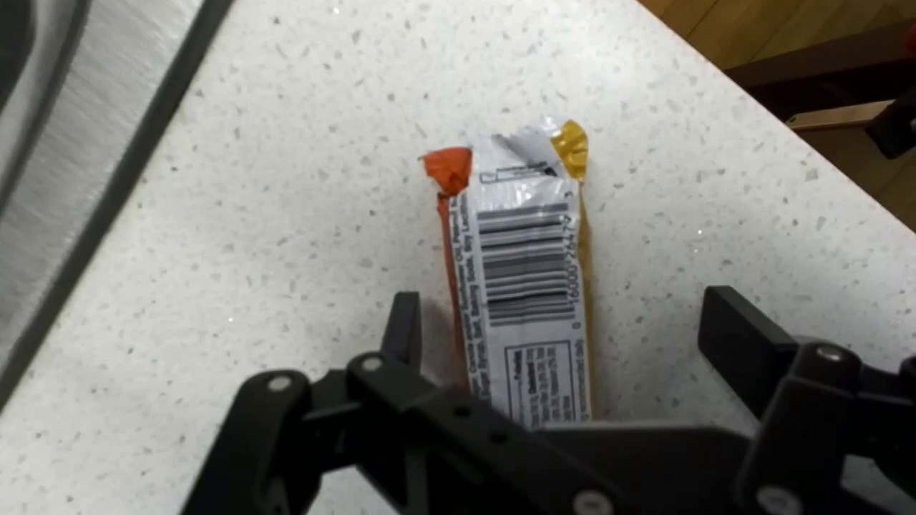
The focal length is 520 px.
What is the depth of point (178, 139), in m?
0.16
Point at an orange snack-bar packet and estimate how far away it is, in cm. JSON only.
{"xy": [510, 177], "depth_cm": 13.7}
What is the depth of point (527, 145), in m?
0.14
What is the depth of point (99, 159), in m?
0.17
